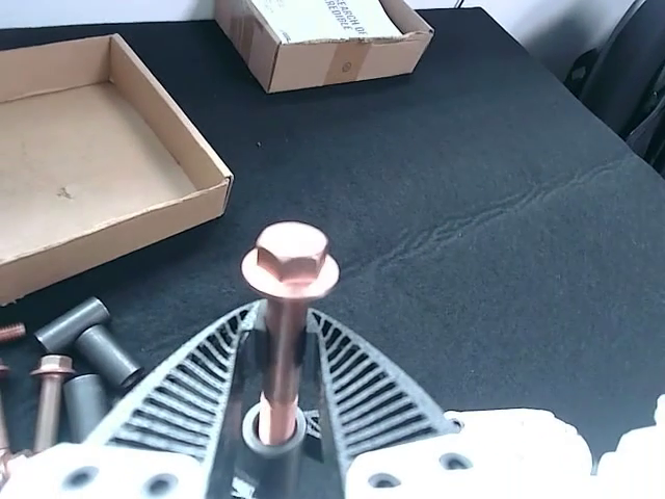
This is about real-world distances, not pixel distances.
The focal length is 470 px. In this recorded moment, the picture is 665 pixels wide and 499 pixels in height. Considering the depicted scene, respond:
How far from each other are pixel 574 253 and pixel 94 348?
0.405 m

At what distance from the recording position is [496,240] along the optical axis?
0.417m

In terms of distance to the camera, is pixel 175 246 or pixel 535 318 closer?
pixel 175 246

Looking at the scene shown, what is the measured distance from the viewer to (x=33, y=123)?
317mm

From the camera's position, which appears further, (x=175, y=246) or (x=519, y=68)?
(x=519, y=68)

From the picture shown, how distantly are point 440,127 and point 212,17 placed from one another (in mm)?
250

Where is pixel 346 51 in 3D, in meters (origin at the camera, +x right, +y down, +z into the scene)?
(0.013, -0.185, 0.440)

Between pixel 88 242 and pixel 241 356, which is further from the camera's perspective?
pixel 88 242

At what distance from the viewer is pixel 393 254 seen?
1.209 feet

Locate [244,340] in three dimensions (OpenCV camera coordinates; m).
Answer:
(-0.021, 0.021, 0.109)

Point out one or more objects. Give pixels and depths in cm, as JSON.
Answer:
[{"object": "bolt", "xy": [281, 349], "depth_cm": 11.9}, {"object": "spare sleeves", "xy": [89, 343], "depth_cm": 24.7}]

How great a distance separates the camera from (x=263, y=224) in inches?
13.50

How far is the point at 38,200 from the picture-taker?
0.945 ft

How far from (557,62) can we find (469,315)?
76.5 centimetres

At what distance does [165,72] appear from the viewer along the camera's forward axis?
0.394m

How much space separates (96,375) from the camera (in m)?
0.242

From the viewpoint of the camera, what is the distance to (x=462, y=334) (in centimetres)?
34.8

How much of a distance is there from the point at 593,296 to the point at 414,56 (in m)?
0.301
